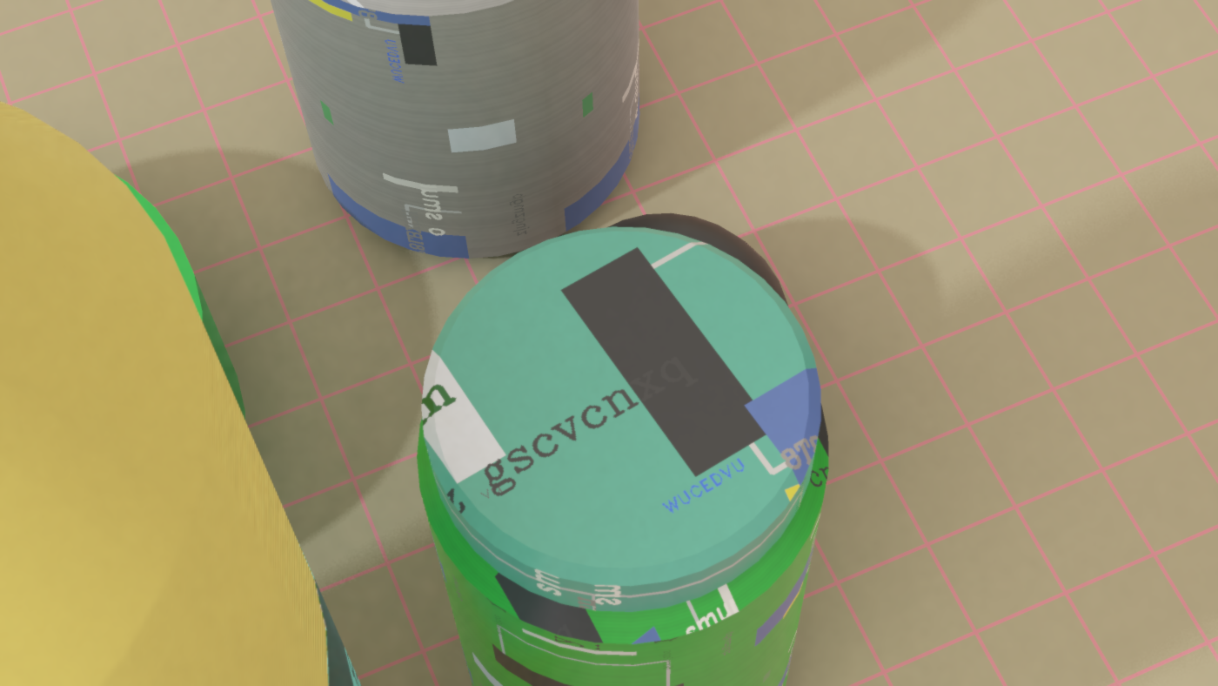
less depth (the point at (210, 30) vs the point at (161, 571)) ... the point at (161, 571)
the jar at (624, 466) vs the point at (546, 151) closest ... the jar at (624, 466)
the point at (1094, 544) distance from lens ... 42 cm
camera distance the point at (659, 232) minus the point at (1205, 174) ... -16 cm
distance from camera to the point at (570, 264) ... 30 cm
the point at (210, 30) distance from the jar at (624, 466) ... 25 cm
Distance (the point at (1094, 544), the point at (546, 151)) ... 15 cm
